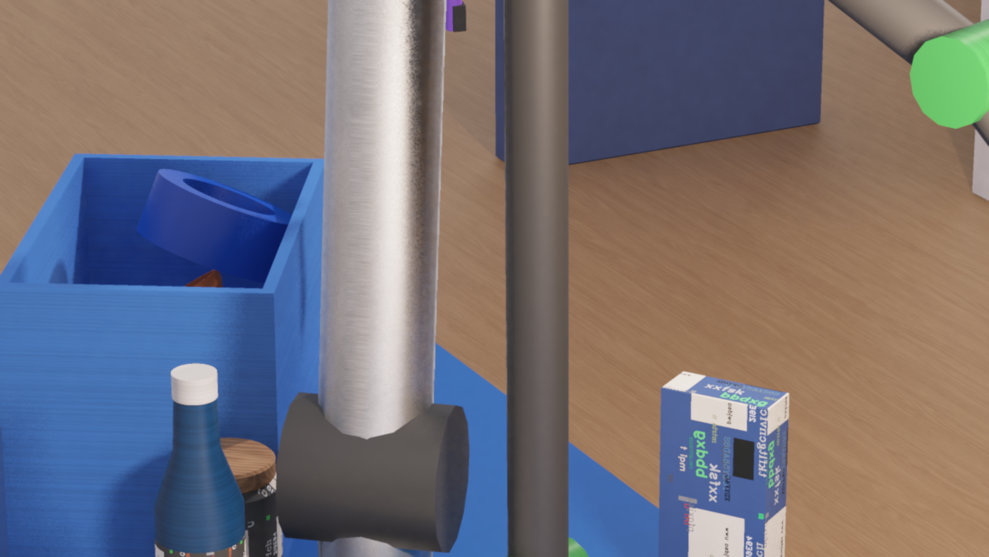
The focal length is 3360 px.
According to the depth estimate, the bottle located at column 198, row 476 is 220 cm from the camera.
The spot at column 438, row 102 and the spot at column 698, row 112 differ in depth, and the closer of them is the spot at column 438, row 102.
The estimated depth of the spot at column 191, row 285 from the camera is 259 cm.
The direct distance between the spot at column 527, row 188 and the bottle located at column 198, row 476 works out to 30 cm.
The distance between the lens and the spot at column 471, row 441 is 267 cm.
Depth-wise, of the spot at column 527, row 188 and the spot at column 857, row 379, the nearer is the spot at column 527, row 188.
